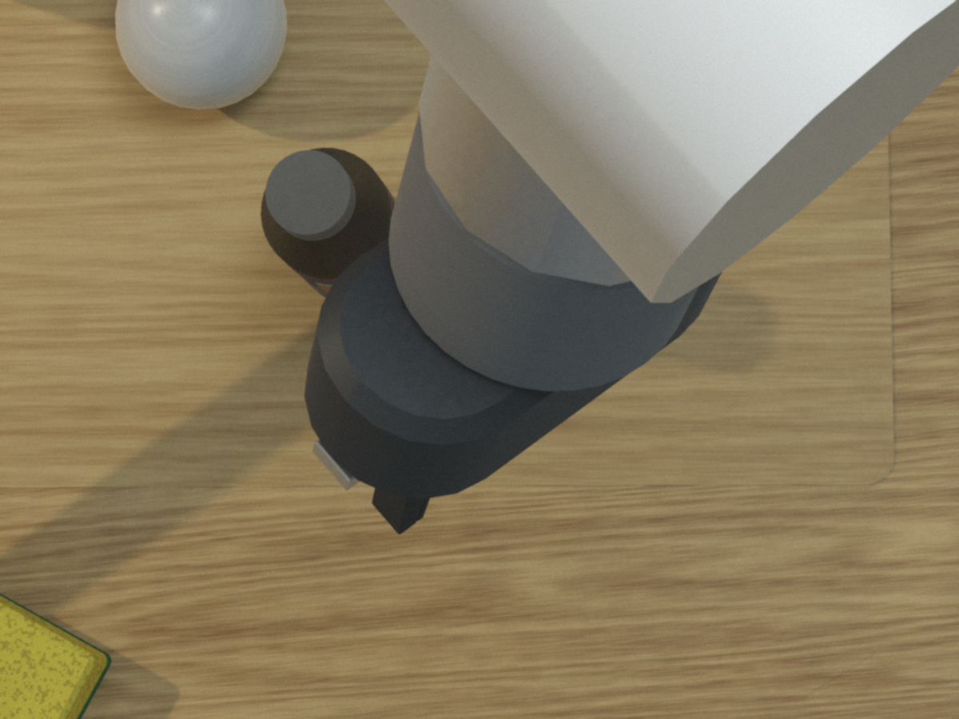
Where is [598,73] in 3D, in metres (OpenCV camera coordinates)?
(0.020, -0.049, 0.407)

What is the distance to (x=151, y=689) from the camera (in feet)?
3.08

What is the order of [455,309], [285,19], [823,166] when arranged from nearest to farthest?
1. [823,166]
2. [455,309]
3. [285,19]

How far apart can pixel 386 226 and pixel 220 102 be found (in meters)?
0.10

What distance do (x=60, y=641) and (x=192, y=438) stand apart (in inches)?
3.75

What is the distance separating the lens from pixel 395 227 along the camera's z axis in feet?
1.76

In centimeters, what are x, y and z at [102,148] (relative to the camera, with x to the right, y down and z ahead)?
(-15.2, -8.5, 96.5)

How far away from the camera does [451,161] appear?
48.4cm

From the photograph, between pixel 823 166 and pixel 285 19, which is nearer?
pixel 823 166

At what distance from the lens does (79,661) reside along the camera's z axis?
91.3cm

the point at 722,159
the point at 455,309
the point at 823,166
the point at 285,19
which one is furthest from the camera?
the point at 285,19

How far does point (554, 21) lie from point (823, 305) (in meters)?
0.54

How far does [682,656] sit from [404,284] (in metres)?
0.42

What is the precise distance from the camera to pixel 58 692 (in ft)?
2.99

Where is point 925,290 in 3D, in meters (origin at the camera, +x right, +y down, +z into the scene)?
(0.173, -0.027, 0.928)

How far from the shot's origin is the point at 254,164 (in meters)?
0.96

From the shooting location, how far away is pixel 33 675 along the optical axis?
0.91 m

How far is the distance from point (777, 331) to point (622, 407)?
0.07 m

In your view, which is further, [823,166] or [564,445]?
[564,445]

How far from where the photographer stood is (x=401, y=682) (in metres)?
0.93

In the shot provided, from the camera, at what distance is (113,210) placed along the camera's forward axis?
3.155 ft

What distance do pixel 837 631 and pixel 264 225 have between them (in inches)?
10.57

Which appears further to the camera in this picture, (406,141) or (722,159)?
(406,141)
